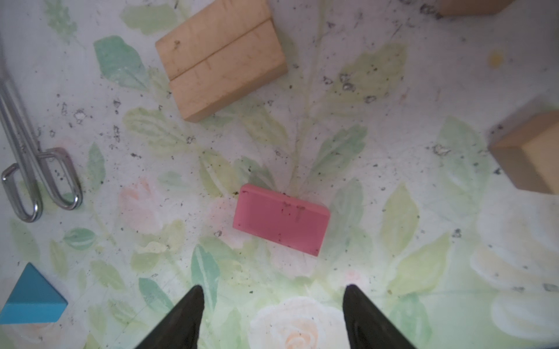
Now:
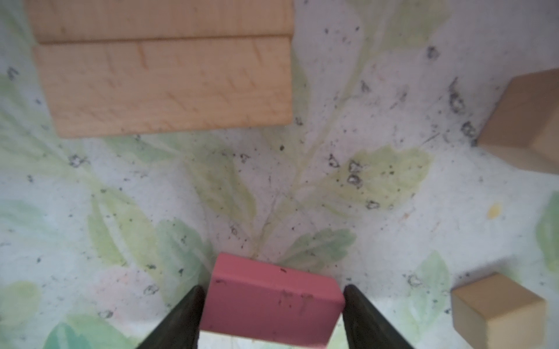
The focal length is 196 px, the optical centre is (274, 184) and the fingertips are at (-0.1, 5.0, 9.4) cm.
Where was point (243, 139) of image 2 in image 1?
[266, 91]
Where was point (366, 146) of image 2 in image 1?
[347, 59]
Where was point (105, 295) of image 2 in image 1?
[215, 220]
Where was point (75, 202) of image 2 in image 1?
[192, 164]
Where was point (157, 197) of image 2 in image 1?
[230, 146]
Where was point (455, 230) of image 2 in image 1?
[461, 91]
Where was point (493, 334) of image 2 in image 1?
[535, 158]
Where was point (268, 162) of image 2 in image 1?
[285, 99]
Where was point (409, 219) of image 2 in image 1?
[408, 98]
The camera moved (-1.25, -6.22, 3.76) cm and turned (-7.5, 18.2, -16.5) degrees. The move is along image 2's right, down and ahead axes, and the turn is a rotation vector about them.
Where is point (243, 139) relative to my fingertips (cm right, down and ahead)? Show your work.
In image 1: (266, 91)
Lens distortion: small, but non-square pixels can throw off triangulation
Depth by eye ≈ 8.1 cm
Right of the camera = (x − centre x) × depth ÷ focal length = (243 − 274) × 8.1 ÷ 196 = -1.3 cm
Down from the camera = (y − centre y) × depth ÷ focal length = (139 − 184) × 8.1 ÷ 196 = -1.9 cm
Offset = (right, down, depth) − fingertips = (-1.3, -1.9, 8.1) − (-0.1, 5.0, 9.4) = (-1.2, -6.9, -1.3) cm
Between the fingers? no
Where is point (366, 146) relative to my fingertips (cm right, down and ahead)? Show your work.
In image 1: (347, 59)
Lens distortion: small, but non-square pixels can throw off triangulation
Depth by eye ≈ 8.6 cm
Right of the camera = (x − centre x) × depth ÷ focal length = (366 − 274) × 8.6 ÷ 196 = 4.0 cm
Down from the camera = (y − centre y) × depth ÷ focal length = (146 − 184) × 8.6 ÷ 196 = -1.7 cm
Offset = (right, down, depth) − fingertips = (4.0, -1.7, 8.6) − (-0.1, 5.0, 9.4) = (4.1, -6.7, -0.8) cm
Between the fingers? no
